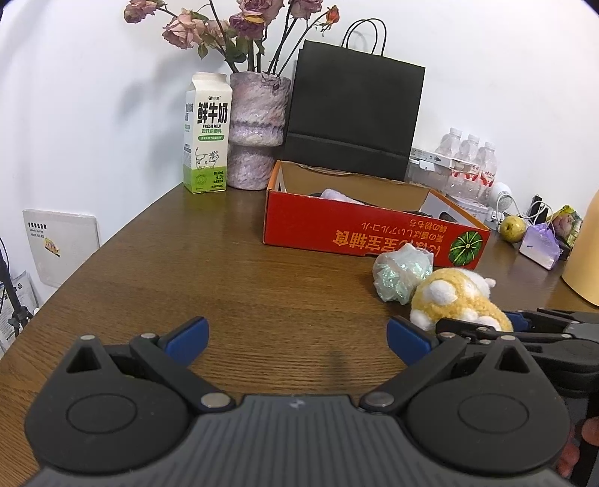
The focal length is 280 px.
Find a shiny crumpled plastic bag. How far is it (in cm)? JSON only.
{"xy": [400, 271], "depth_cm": 24.8}
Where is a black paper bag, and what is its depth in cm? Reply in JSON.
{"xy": [356, 112], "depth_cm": 49.0}
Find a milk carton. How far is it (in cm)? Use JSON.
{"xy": [206, 135], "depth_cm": 45.8}
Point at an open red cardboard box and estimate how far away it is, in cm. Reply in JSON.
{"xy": [370, 232], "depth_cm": 34.2}
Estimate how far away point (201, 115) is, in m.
0.435
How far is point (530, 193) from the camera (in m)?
0.662
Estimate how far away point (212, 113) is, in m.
0.446
